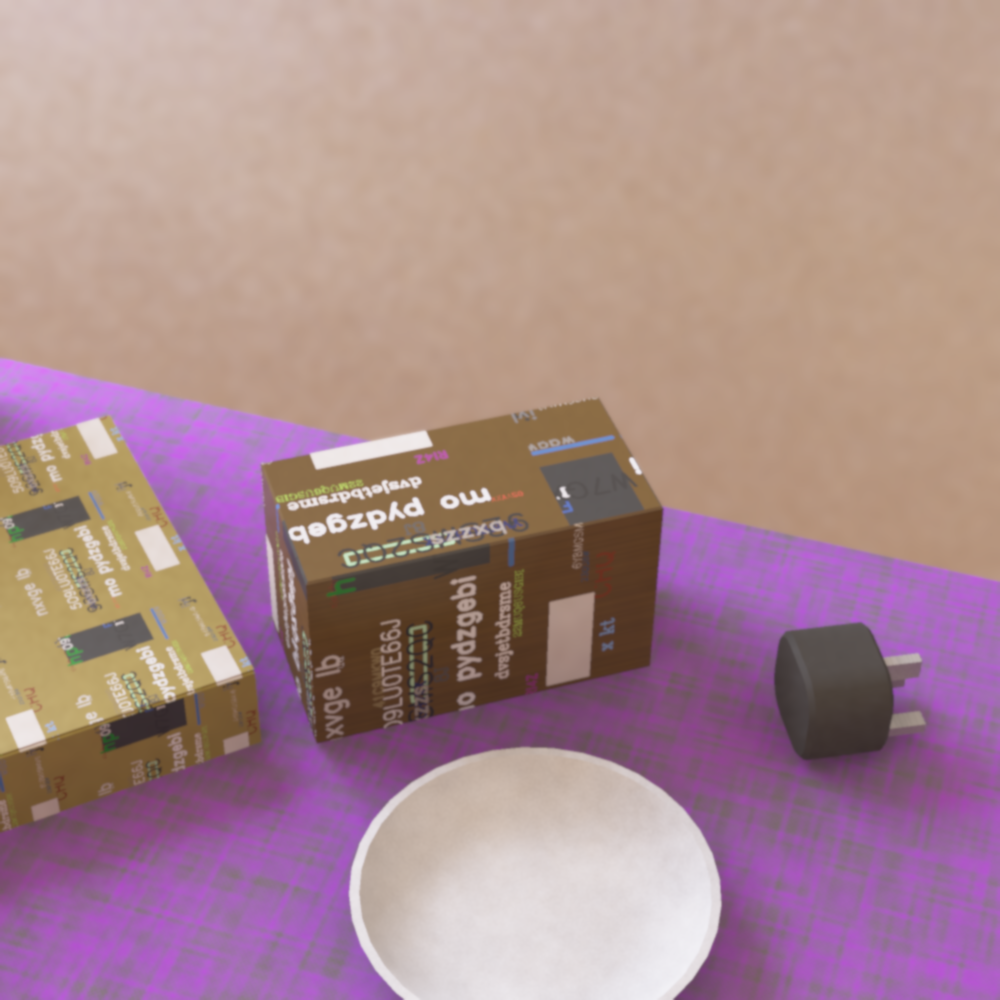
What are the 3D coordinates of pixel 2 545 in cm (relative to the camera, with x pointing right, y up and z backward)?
(-18.0, -1.6, -76.0)

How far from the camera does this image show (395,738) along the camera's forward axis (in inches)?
29.13

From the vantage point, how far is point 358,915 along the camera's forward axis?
65.6cm

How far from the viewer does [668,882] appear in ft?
2.236

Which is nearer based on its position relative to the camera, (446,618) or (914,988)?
(914,988)

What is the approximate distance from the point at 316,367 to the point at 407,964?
0.529 metres

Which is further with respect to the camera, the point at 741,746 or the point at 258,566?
the point at 258,566

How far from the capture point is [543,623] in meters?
0.734

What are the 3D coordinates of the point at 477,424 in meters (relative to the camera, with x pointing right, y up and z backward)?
(-0.008, 0.027, -0.748)

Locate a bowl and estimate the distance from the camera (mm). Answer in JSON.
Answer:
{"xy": [534, 883], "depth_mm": 688}

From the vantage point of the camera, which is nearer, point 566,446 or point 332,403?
point 566,446

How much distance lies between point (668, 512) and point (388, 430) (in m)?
0.341

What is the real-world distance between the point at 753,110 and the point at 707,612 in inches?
10.72

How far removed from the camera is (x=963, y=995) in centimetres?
66.2

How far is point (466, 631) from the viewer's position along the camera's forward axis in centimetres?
72.4

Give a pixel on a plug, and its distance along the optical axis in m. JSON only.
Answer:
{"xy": [841, 691], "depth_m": 0.711}

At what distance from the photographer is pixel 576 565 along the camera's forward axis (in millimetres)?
720

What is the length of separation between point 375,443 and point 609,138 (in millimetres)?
301

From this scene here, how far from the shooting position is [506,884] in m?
0.687
